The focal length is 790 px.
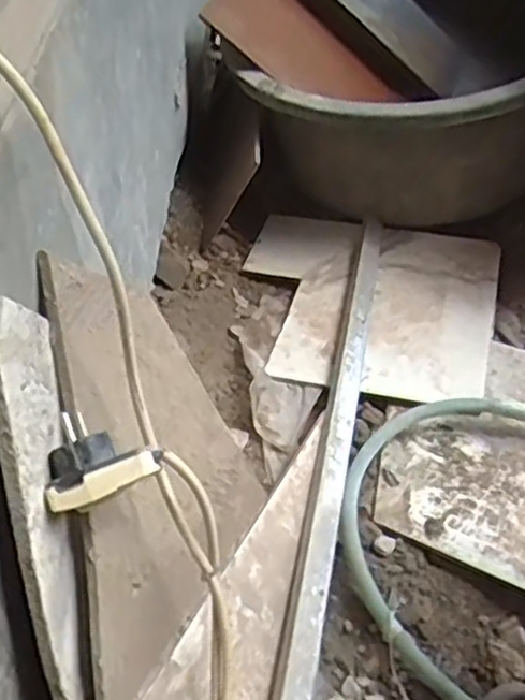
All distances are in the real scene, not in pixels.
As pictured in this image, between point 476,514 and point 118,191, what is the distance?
436mm

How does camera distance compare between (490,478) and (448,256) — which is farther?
(448,256)

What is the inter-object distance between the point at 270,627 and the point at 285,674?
4.0 cm

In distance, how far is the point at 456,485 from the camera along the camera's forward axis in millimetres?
758

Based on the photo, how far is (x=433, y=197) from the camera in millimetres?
973

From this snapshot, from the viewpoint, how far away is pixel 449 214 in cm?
100.7

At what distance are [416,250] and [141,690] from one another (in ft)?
2.089

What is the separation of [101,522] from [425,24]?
85.9 cm

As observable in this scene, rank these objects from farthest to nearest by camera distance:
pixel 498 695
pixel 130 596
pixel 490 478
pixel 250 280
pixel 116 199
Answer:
pixel 250 280 → pixel 490 478 → pixel 116 199 → pixel 498 695 → pixel 130 596

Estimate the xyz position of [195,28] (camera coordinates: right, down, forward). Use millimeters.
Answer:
(-81, -394, 967)

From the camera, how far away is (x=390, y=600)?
0.697 metres

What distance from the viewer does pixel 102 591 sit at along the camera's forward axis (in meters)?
0.522

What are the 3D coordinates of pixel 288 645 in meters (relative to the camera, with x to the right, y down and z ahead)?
(0.021, 0.234, 0.628)

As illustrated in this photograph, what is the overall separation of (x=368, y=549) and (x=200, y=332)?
320 millimetres

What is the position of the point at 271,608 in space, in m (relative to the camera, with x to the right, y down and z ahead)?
(0.007, 0.211, 0.648)

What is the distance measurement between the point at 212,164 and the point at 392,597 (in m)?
0.663

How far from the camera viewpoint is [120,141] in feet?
2.228

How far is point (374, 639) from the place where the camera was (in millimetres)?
673

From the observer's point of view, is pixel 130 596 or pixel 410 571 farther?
pixel 410 571

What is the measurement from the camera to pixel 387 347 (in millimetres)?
878

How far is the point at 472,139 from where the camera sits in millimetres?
852

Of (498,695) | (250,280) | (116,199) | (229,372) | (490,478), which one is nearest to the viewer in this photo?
(498,695)

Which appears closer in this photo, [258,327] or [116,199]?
[116,199]
